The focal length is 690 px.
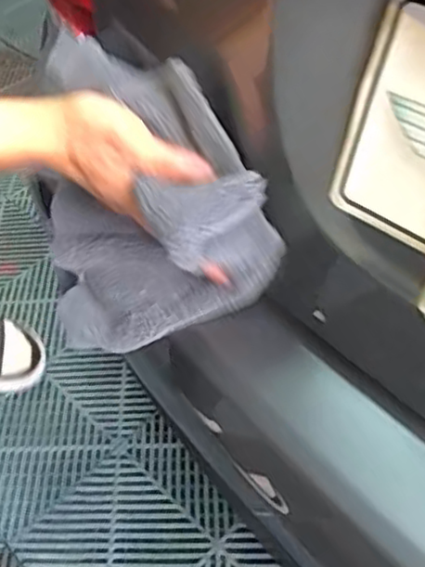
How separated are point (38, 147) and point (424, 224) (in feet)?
0.78

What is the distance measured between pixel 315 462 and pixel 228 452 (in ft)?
0.46

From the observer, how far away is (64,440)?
1.03 m

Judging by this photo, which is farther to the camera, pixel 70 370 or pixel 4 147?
pixel 70 370

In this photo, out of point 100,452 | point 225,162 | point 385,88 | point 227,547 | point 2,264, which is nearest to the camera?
point 385,88

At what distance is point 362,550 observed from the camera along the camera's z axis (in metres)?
0.52

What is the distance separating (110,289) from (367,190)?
28.5 centimetres

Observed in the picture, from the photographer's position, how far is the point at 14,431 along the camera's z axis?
1.04m

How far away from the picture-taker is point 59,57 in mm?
500

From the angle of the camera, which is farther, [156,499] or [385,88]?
[156,499]

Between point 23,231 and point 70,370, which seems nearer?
point 70,370

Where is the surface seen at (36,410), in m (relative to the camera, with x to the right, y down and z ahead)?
(-0.269, 0.193, 1.063)

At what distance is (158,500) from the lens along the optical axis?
96.4cm

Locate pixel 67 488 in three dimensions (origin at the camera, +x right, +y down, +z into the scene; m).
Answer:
(-0.203, 0.284, 0.981)

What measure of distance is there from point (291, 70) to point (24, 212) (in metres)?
1.03

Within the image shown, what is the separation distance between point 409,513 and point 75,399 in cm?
69.8

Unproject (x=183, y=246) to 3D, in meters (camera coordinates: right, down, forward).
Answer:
(-0.017, -0.021, 0.388)

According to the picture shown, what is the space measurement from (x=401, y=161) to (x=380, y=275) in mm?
74

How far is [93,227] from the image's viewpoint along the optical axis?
1.929 ft

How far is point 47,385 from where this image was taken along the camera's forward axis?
3.563 ft

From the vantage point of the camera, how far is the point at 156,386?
65.5 centimetres

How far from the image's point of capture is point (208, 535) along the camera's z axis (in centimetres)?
93.1

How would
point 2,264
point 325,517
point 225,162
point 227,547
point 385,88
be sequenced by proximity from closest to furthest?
point 385,88 < point 225,162 < point 325,517 < point 227,547 < point 2,264
